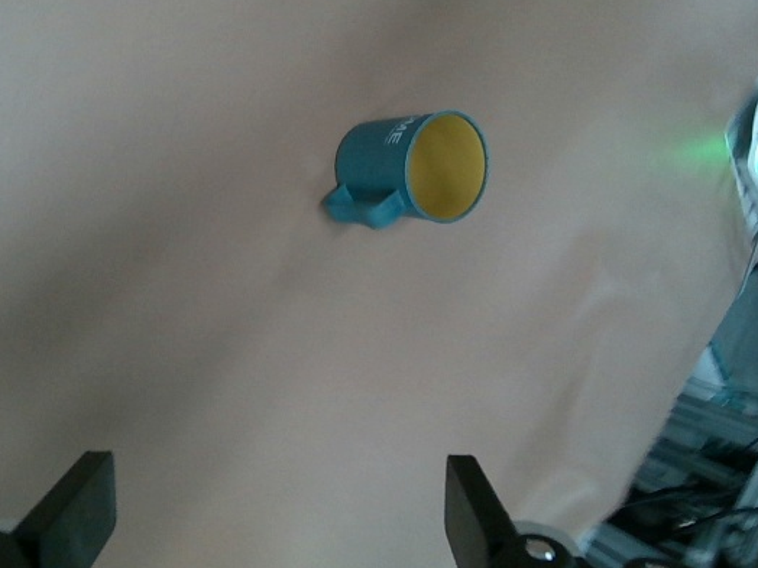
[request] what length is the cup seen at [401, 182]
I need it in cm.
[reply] Looks like 12.0 centimetres.
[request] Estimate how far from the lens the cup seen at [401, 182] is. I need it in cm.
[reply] Its depth is about 39.5 centimetres.
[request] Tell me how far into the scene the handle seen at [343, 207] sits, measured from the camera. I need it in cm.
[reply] Depth: 44.4 centimetres.
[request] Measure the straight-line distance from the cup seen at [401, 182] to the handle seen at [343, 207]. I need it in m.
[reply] Looks like 0.064 metres.
